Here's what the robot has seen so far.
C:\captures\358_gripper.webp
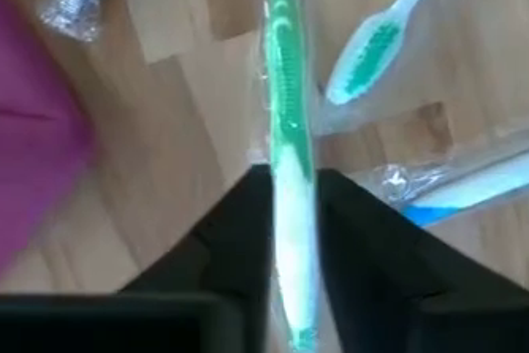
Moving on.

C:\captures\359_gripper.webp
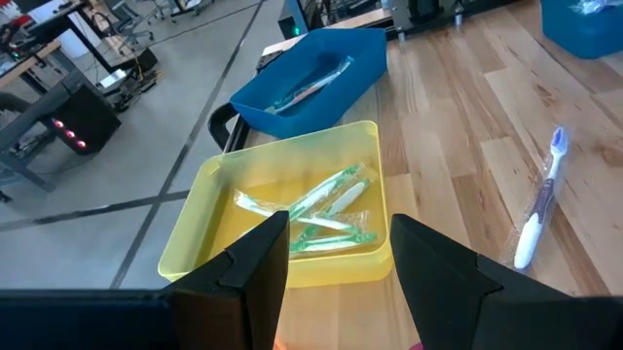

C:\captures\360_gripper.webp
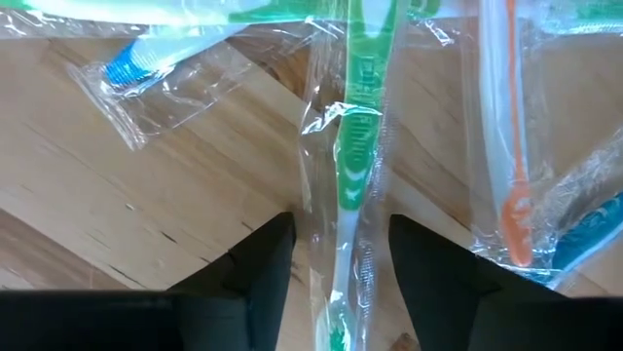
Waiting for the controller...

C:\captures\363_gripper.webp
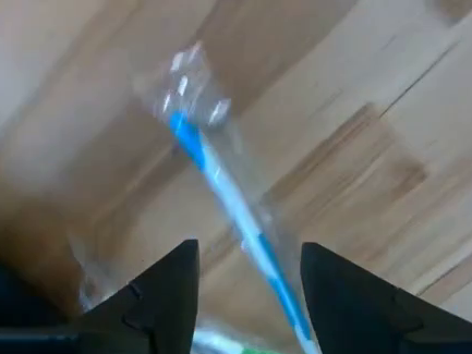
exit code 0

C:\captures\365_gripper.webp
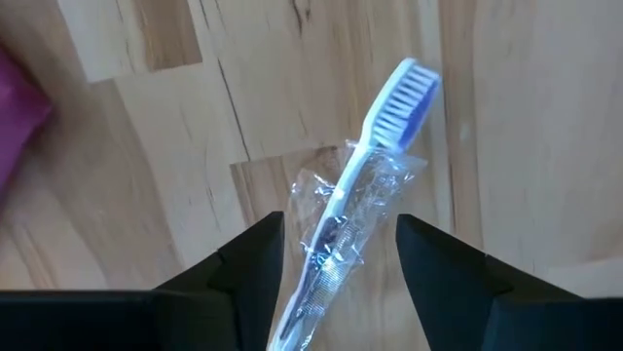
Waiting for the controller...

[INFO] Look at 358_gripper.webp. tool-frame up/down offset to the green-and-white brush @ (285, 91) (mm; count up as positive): 6
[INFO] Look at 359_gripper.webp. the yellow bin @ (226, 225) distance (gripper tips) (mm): 362
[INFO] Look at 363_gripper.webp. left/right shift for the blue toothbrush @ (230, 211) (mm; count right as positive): -4
